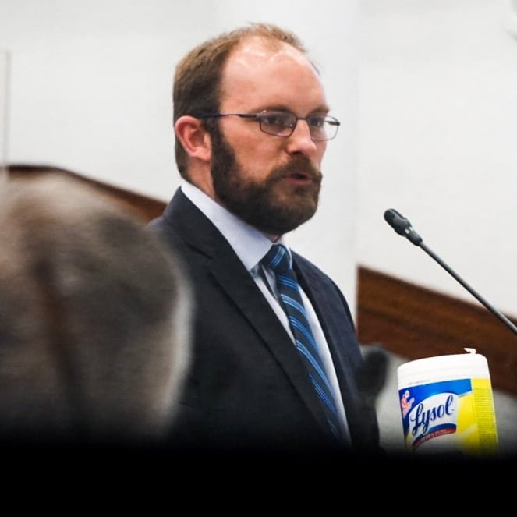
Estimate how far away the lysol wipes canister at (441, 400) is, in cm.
595.6
